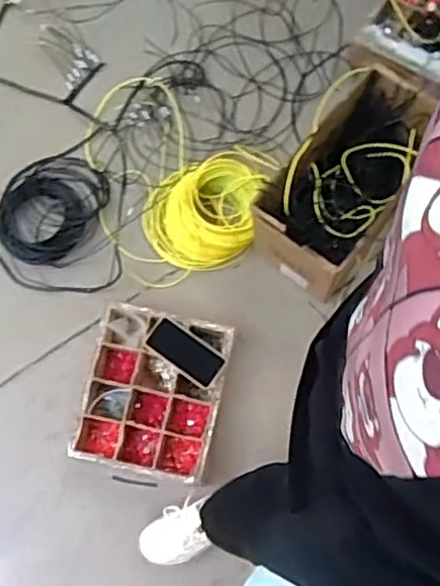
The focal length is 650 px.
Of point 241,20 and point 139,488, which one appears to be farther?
point 241,20

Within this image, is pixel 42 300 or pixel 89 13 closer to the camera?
pixel 42 300

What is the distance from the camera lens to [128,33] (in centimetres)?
160.5

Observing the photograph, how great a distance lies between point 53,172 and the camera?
1496 millimetres

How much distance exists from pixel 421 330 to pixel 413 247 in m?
0.037

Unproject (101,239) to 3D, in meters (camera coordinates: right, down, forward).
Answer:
(-0.258, -0.114, 1.437)

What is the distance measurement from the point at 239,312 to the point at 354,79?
21.32 inches

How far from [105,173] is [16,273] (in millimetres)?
296

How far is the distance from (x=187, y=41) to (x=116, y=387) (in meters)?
0.844

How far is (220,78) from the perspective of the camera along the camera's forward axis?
1.577 meters

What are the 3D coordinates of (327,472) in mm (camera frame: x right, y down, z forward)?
(78, 130, 464)

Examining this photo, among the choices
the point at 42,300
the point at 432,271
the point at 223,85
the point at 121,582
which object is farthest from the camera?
the point at 223,85

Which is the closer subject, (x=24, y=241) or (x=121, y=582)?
(x=121, y=582)

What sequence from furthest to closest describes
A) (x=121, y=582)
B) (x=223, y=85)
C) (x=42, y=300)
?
(x=223, y=85)
(x=42, y=300)
(x=121, y=582)

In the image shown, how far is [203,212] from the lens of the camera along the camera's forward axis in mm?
1427

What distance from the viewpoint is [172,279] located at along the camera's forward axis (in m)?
1.460

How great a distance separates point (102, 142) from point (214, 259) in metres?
0.376

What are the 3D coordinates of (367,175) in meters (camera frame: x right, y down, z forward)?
(0.300, -0.237, 1.349)

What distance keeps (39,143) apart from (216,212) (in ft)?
1.489

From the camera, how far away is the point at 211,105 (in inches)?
61.44

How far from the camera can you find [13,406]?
4.497ft

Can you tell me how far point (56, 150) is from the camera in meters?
1.563

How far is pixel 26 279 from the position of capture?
1.434 m
